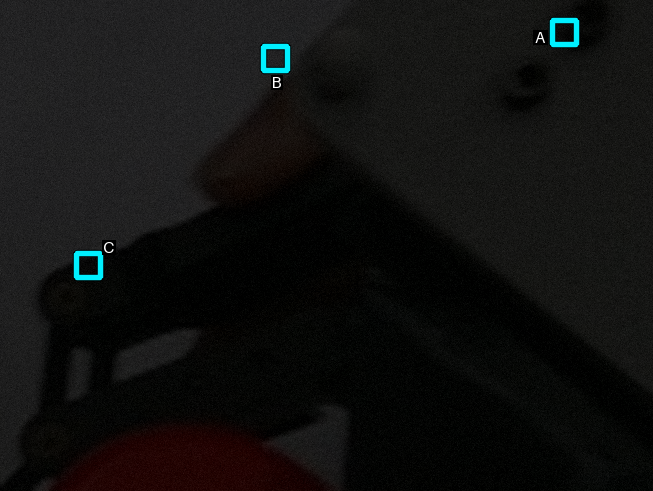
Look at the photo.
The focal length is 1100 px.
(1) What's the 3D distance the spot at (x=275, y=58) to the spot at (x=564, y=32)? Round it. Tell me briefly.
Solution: 0.37 m
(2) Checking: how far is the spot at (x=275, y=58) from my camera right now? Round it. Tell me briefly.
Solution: The camera is 0.47 m from the spot at (x=275, y=58).
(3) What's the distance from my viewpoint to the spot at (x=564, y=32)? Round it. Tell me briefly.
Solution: Estimated at 0.11 m.
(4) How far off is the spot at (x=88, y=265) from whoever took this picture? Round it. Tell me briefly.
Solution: The depth is 0.17 m.
